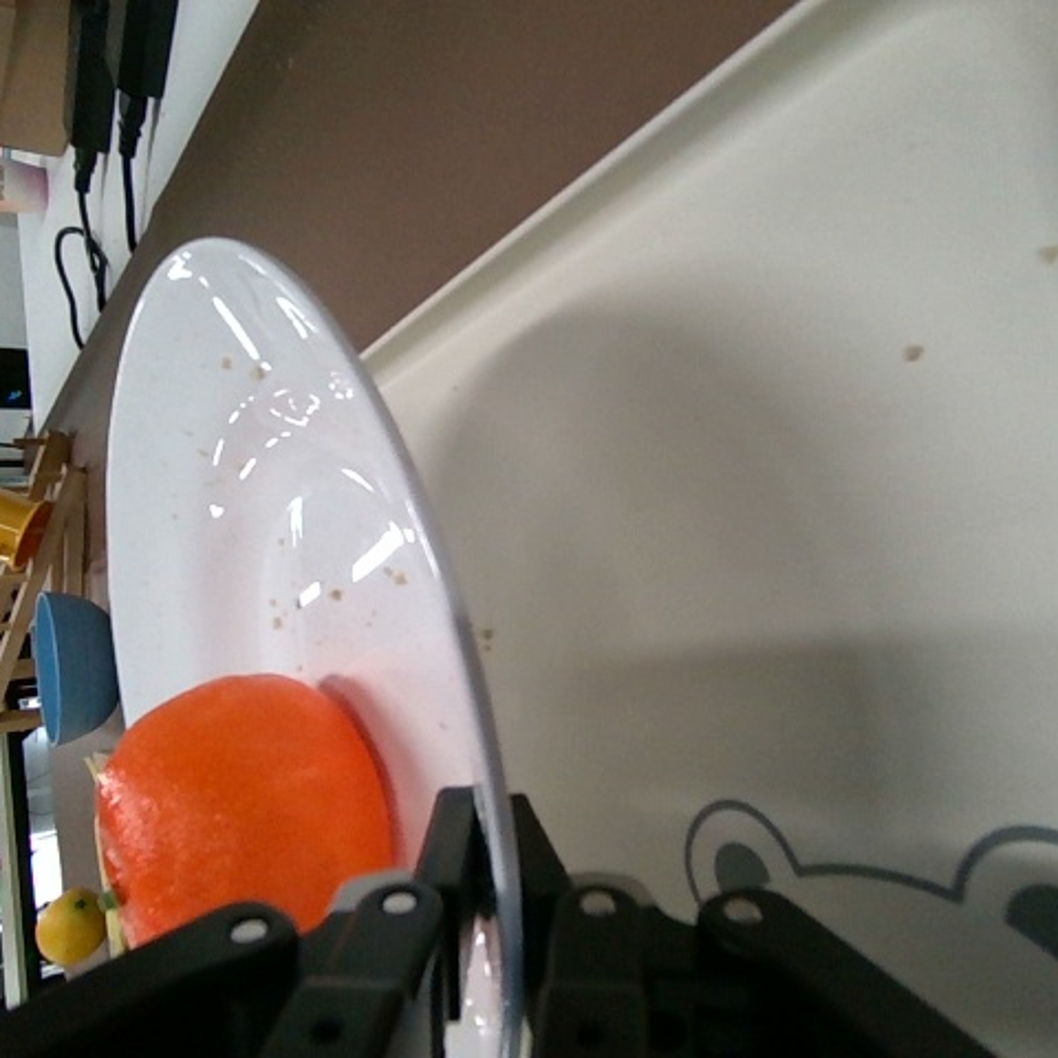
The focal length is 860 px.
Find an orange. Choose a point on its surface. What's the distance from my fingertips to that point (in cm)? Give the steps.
Where the fingertips would meet: at (498, 843), depth ≈ 16.4 cm
Orange: at (243, 792), depth ≈ 17.9 cm
Forward = object depth − fingertip depth = 17.9 − 16.4 = 1.5 cm
Right of the fingertips ≈ -5.5 cm
Down from the fingertips ≈ -0.5 cm
Distance = √(forward² + right² + down²) = √(1.5² + (-5.5)² + (-0.5)²) = 5.7 cm
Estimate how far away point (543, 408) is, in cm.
24.6
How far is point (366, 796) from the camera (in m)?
0.193
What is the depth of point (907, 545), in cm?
16.0
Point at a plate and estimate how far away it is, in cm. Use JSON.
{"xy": [272, 538], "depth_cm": 23.3}
